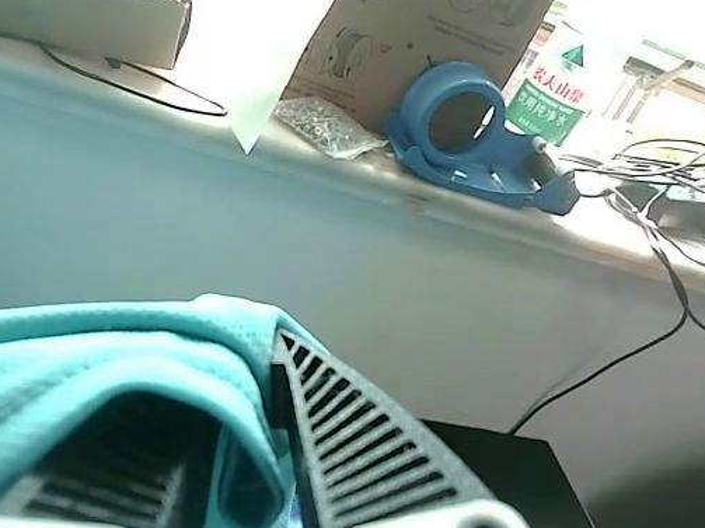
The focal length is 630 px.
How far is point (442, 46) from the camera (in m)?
0.495
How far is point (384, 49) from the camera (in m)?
0.496
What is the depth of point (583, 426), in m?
0.672
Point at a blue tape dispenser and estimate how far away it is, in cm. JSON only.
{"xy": [505, 165], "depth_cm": 52.9}
